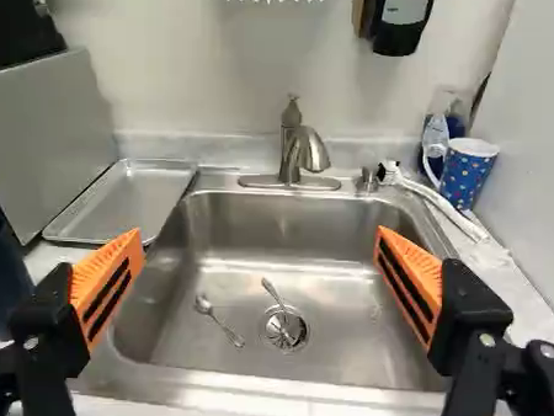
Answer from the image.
1. Along whichever side is longest, how long is the blue dotted mug? Round it. Reply in plain English.
14 centimeters.
2. Okay, the metal tray versus the blue dotted mug: which one's closer to the camera? Reply in plain English.
That's the blue dotted mug.
3. Let me check the distance from the microwave at (8,143) to the blue dotted mug at (470,156). Round it. Reply in plain English.
About 85 centimeters apart.
